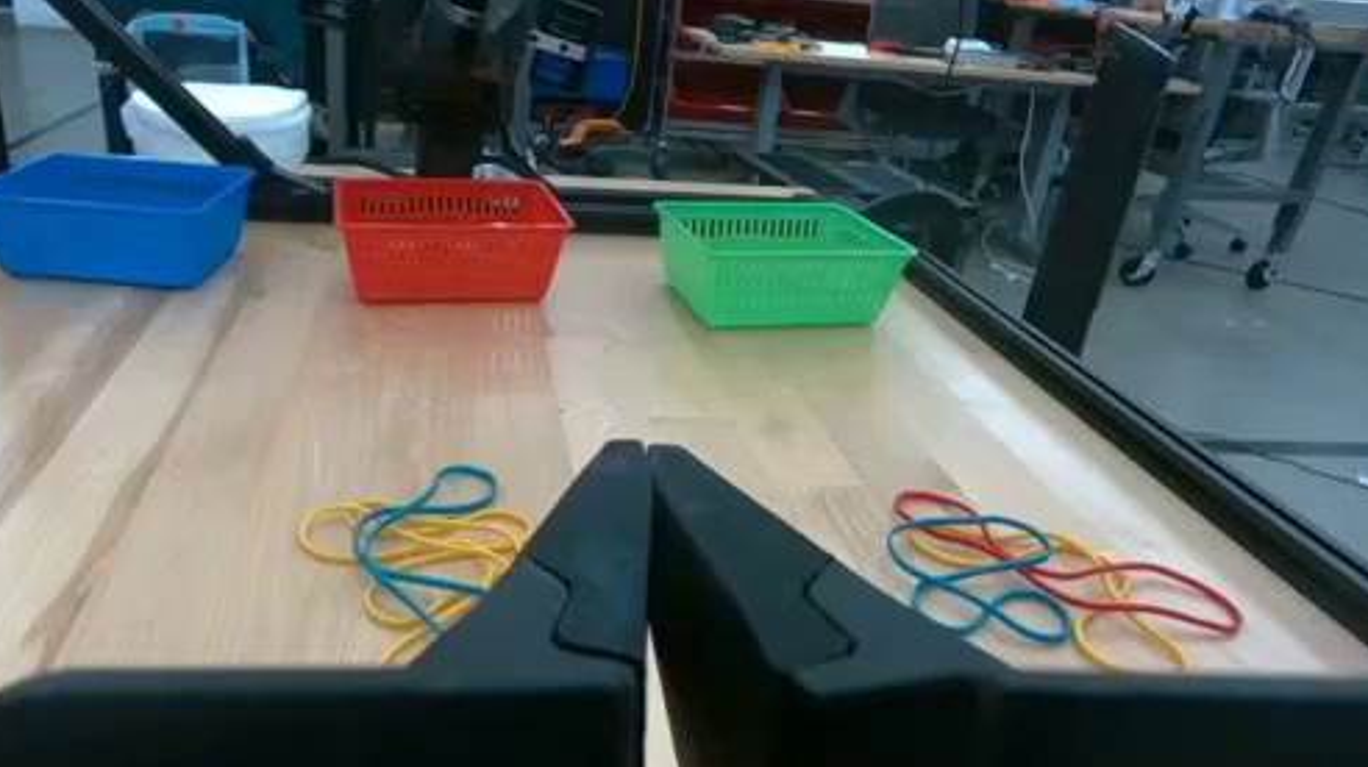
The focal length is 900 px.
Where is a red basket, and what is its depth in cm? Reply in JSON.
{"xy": [451, 240], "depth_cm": 57.1}
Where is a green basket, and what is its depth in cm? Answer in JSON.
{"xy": [771, 262], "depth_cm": 56.7}
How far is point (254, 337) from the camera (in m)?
0.525
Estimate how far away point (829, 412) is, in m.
0.495
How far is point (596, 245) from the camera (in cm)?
73.1
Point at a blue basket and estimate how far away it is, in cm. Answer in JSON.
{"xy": [123, 220], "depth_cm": 55.4}
